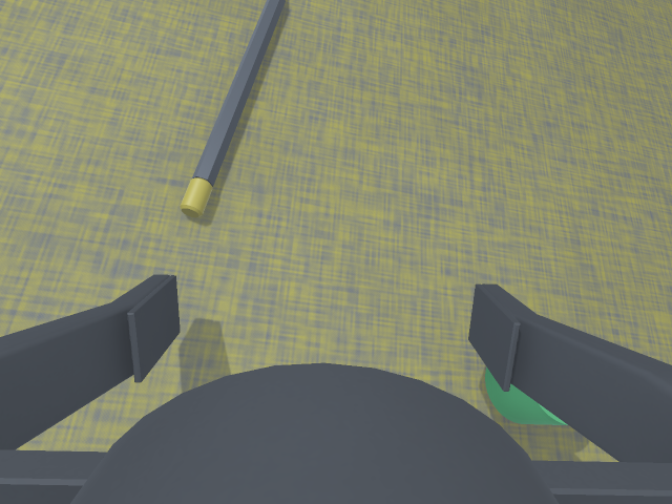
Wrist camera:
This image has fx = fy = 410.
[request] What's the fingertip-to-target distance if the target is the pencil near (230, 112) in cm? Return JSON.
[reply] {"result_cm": 10.2}
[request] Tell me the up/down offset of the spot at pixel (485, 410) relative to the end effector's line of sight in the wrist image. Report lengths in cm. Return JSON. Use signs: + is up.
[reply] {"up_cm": -5.3}
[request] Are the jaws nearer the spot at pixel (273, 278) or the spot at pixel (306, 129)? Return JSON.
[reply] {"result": "spot at pixel (273, 278)"}
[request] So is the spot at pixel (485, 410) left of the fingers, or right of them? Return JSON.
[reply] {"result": "right"}
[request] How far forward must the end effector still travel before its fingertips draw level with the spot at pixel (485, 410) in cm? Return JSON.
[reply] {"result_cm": 1.6}
